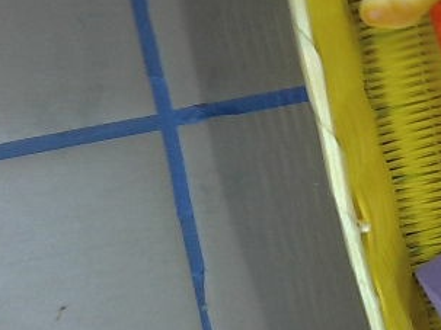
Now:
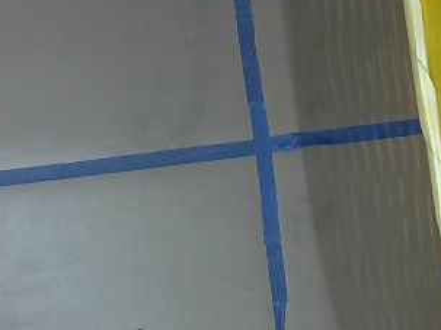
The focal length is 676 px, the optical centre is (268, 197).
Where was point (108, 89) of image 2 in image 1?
[4, 72]
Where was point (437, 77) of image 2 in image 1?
[325, 46]
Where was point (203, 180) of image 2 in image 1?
[110, 158]
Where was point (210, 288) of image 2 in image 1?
[128, 263]
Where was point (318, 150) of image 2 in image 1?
[222, 120]
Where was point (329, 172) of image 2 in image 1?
[236, 142]
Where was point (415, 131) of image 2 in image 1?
hidden
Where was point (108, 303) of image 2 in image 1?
[29, 284]
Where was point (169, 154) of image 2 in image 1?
[74, 134]
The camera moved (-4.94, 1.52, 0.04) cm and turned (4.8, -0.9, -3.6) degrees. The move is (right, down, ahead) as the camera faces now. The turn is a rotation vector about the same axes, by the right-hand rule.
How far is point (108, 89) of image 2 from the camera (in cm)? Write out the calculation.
Match in image 1: (4, 72)
Lens distortion: small
Without the rotation = (4, 72) rotated by (-4.8, 0.9, 3.6) degrees = (26, 115)
Disparity in x = 26 - 108 = -82 px
Pixels from centre = 26 - 268 = -242 px
Depth = (focal length · move right - pixels from centre · move ahead) / disparity = (676 · (-4.94) - (-242) · 0.04) / (-82) = (-3339.44 - (-9.68)) / (-82) = -3329.76 / (-82) = 40.6 cm
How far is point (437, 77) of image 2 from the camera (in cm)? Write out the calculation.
Match in image 1: (325, 46)
Lens distortion: small
Without the rotation = (325, 46) rotated by (-4.8, 0.9, 3.6) degrees = (342, 108)
Disparity in x = 342 - 437 = -95 px
Pixels from centre = 342 - 268 = 74 px
Depth = (focal length · move right - pixels from centre · move ahead) / disparity = (676 · (-4.94) - 74 · 0.04) / (-95) = (-3339.44 - 2.96) / (-95) = -3342.4 / (-95) = 35.2 cm
